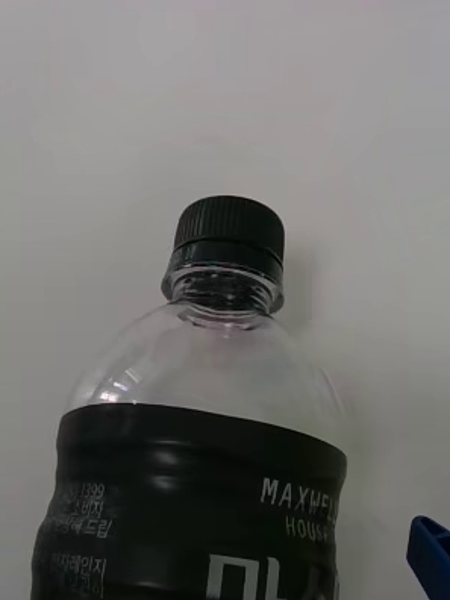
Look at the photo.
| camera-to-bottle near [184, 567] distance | 10 centimetres |
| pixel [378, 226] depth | 21 centimetres |
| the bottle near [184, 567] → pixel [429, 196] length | 16 centimetres |
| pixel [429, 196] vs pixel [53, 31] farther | Pixel [53, 31] |
